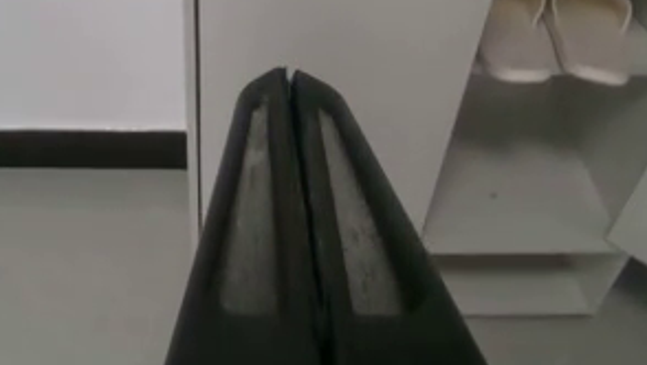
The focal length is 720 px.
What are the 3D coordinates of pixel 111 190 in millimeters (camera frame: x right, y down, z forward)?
(-265, 9, 878)

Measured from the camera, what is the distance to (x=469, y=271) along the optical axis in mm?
835

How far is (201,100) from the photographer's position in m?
0.533

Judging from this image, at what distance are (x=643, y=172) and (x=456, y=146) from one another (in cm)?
20.2

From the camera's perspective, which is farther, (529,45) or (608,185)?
(608,185)

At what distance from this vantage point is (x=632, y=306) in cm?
86.8

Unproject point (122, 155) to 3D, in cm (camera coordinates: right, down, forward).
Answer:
(-25.4, -3.5, 88.7)

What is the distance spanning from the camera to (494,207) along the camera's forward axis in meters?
0.781

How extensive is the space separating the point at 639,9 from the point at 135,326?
1.938 ft

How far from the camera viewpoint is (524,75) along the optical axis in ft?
2.024

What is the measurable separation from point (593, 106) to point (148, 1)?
485mm

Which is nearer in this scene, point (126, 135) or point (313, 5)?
point (313, 5)

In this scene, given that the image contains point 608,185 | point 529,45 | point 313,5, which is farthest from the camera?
point 608,185

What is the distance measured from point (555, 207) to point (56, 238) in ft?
1.812

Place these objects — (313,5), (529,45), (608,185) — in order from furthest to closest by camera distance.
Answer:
(608,185) → (529,45) → (313,5)

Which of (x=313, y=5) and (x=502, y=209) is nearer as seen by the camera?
(x=313, y=5)

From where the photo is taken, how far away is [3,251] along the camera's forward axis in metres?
0.800

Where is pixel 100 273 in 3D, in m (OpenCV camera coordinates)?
(-0.252, 0.102, 0.800)

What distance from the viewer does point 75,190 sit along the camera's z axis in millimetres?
871

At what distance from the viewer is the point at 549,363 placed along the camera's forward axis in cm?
80.8

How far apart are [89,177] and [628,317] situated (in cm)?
64.6

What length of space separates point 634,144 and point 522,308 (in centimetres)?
21.6

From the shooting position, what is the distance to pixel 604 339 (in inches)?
32.87
